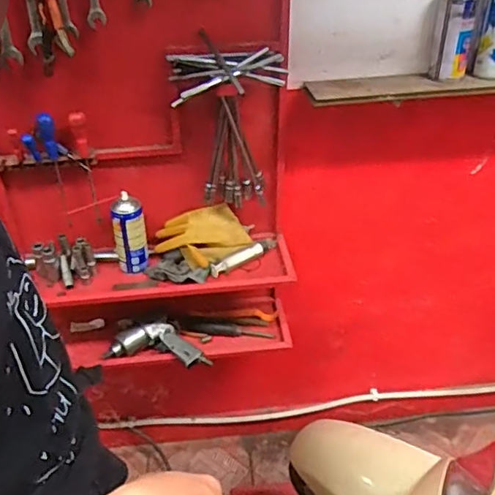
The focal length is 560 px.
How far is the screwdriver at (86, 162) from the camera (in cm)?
110.2
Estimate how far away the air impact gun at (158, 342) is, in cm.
124.7
